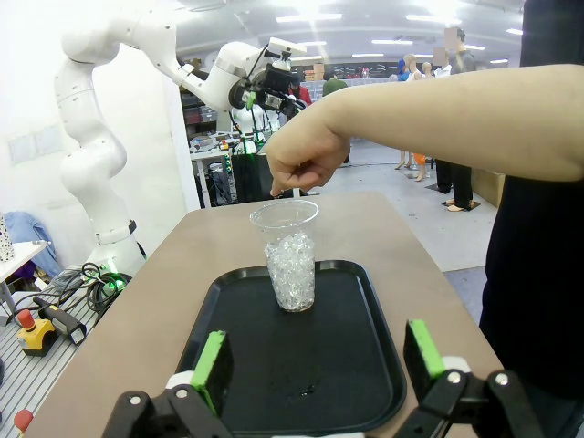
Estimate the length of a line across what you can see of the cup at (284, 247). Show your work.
Physical size ≈ 15.1 cm
Endpoints: (284, 201), (284, 309)
Size in the image = 309 - 201 = 108 px
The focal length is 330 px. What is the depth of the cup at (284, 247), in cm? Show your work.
Distance = focal length * physical size / size in the image = 330 * 15.1 / 108 = 46.1 cm
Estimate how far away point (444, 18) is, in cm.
442.9
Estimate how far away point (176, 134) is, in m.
1.818
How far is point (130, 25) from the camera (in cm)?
62.6
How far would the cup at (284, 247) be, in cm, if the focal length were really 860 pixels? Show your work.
Distance = focal length * physical size / size in the image = 860 * 15.1 / 108 = 120.2 cm
